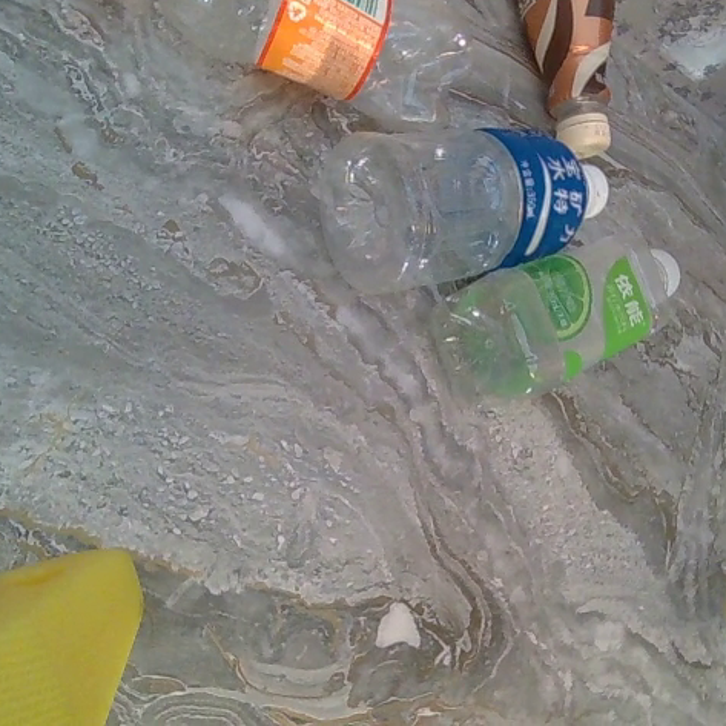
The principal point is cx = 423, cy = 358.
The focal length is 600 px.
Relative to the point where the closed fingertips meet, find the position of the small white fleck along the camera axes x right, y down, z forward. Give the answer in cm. (-1.2, 7.7, 15.8)
